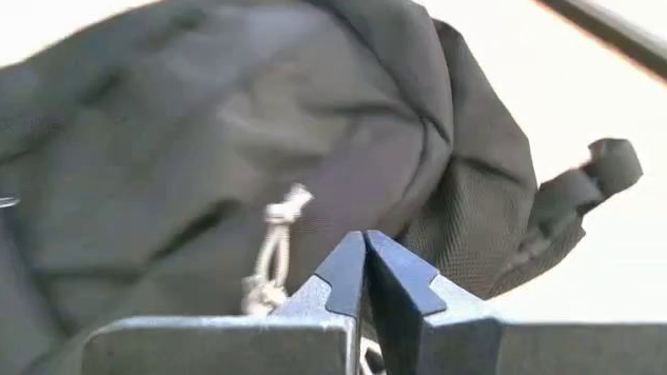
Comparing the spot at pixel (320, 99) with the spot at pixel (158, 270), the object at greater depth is the spot at pixel (320, 99).
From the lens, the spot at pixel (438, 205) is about 21.5 cm away.
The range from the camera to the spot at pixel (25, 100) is 24.0 cm.
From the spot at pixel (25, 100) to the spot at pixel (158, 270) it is 17.5 cm.
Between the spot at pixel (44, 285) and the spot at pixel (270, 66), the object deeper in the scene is the spot at pixel (270, 66).
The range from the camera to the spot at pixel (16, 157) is 23.5 cm.
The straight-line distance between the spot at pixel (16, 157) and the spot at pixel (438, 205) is 28.9 cm.
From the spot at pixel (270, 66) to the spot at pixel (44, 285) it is 18.9 cm.
